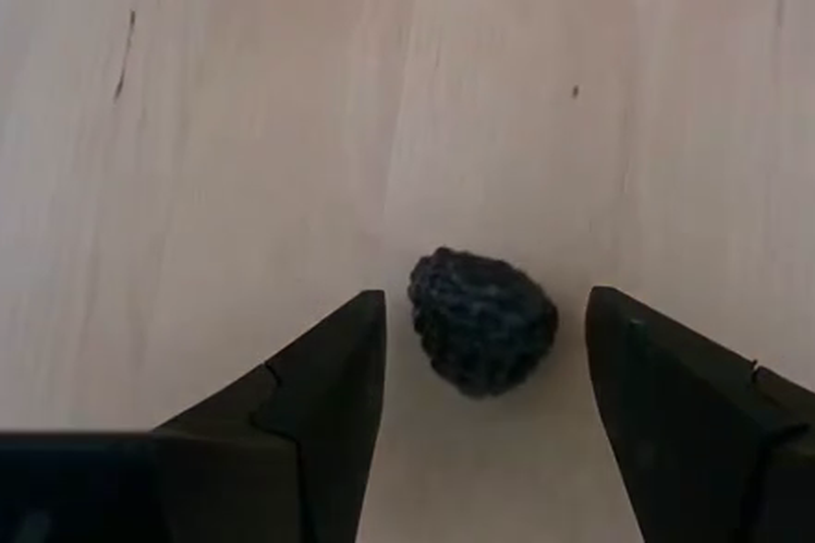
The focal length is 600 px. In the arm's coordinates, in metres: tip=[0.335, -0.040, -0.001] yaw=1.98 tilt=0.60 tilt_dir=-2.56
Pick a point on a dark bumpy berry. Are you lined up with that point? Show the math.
Dark bumpy berry: at (483, 318)
Spot straight below the gripper: (474, 321)
Error right in the picture ≈ 0.002 m
Error up in the picture ≈ 0.000 m
Picture right, in the arm's axes = (cos(yaw), sin(yaw)) = (cos(1.98), sin(1.98)) = (-0.398, 0.917)
Picture up, in the arm's axes = (-sin(yaw), cos(yaw)) = (-0.917, -0.398)
Move = error right * picture right + error up * picture up = 0.002 * (-0.398, 0.917) + 0.000 * (-0.917, -0.398) = (-0.001, 0.002) m
New position = tip + move = (0.335, -0.040) + (-0.001, 0.002) = (0.334, -0.038) m
Length of the move = sqrt((-0.001)^2 + 0.002^2) = 0.002 m
Lined up (within 0.02 m)? 0.002 < 0.02, so yes
